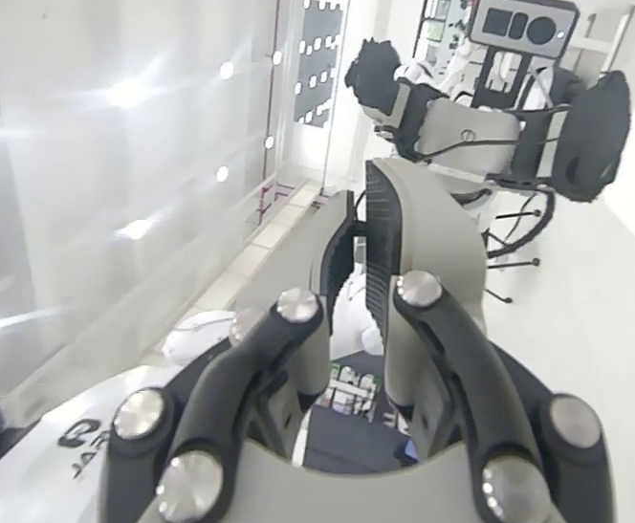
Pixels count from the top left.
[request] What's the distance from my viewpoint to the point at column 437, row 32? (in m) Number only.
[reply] 6.333
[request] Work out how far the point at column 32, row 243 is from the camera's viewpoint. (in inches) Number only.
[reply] 185.6
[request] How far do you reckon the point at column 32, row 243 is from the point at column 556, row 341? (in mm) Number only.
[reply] 4901
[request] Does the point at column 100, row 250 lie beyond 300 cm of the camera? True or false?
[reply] True
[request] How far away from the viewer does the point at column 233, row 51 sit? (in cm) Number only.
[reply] 635.2
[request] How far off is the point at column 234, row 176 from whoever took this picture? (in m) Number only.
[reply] 7.409
